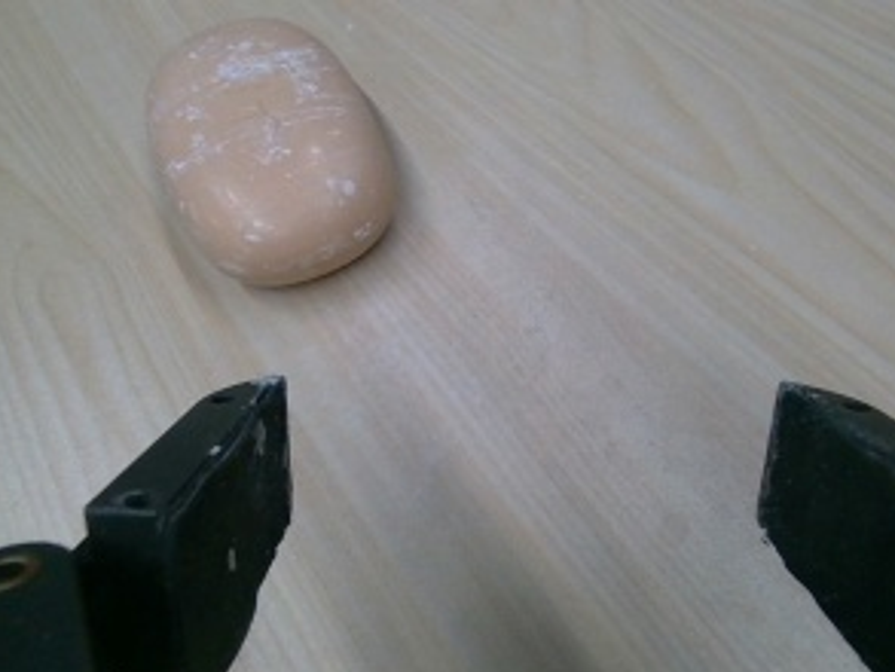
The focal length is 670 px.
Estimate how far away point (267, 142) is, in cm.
16.3
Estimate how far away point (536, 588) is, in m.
0.138
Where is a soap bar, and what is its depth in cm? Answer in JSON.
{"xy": [270, 148], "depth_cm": 16.2}
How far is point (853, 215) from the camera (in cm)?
17.6
